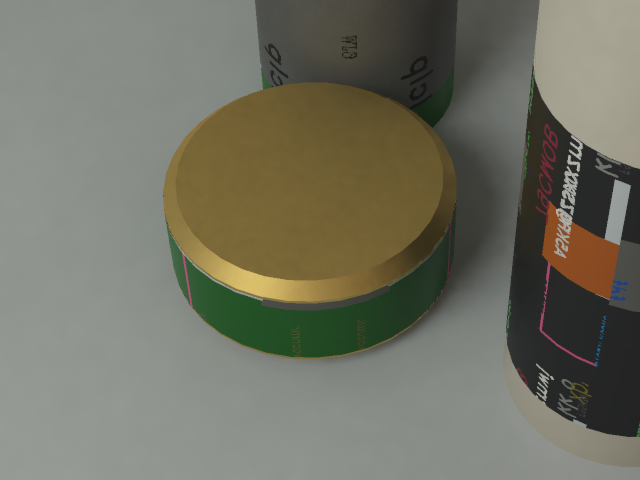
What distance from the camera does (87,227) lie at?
1.552ft

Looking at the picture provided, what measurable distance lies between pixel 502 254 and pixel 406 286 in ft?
0.164

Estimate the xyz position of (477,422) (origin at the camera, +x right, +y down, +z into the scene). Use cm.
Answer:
(4.4, 5.1, 42.2)

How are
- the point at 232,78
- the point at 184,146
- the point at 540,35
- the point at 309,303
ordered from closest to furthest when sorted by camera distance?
1. the point at 540,35
2. the point at 309,303
3. the point at 184,146
4. the point at 232,78

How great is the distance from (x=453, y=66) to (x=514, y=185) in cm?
4.6

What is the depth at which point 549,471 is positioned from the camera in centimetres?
41.1

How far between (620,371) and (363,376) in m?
0.083

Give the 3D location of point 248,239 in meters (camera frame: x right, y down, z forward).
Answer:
(-0.020, 0.000, 0.422)

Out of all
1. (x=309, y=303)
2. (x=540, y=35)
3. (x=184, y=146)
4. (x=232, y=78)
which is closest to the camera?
(x=540, y=35)

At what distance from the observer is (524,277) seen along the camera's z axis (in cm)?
38.6

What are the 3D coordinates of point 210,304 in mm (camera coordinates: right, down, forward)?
(-31, 18, 431)

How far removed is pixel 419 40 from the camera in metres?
0.460

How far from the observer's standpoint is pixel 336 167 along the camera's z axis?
0.438m

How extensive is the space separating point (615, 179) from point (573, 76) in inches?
1.02

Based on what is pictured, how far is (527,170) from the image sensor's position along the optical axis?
1.192 ft

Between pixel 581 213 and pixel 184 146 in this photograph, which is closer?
pixel 581 213

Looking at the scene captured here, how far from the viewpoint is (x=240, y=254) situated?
41.8 centimetres

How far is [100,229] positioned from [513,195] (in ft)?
0.424

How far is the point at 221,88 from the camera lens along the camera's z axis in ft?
1.676

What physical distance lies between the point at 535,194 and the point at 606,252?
0.076ft

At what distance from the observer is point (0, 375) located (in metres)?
0.438

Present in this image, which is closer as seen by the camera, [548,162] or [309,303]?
[548,162]

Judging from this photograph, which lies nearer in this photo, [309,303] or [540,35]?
[540,35]
